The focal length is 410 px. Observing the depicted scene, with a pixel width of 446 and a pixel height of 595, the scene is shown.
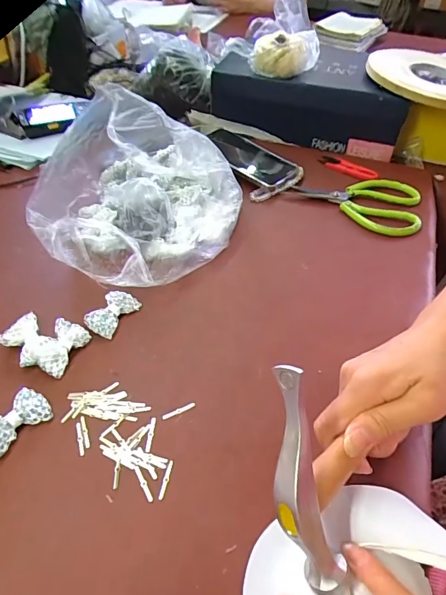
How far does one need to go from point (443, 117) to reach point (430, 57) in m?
0.14

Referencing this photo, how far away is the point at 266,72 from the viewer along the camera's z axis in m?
0.67

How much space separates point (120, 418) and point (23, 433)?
0.259 feet

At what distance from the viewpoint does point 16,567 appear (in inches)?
11.04

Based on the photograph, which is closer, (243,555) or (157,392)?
(243,555)

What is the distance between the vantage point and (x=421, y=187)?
598 millimetres

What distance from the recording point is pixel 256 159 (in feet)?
2.48

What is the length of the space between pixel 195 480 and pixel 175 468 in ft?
0.06

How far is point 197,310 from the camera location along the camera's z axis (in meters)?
0.45

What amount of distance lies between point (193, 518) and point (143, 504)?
3.9cm

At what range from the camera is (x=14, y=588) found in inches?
10.75

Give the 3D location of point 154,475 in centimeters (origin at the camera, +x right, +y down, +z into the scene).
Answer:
(-5.4, 14.0, 32.2)

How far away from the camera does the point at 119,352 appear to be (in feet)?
1.33

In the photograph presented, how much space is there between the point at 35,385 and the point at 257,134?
569 millimetres

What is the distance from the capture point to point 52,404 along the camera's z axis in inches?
14.25

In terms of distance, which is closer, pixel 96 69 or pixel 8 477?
pixel 8 477

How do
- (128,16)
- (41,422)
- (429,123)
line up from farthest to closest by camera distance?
(128,16) > (429,123) > (41,422)

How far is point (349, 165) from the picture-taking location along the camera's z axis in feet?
2.13

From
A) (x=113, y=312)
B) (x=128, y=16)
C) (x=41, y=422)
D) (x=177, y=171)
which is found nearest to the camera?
(x=41, y=422)

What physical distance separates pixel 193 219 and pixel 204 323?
0.481 ft

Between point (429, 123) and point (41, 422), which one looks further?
point (429, 123)

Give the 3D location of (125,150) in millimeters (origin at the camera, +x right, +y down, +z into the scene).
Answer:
(-114, -173, 482)

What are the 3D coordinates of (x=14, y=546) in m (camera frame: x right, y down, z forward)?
(-0.146, 0.174, 0.288)
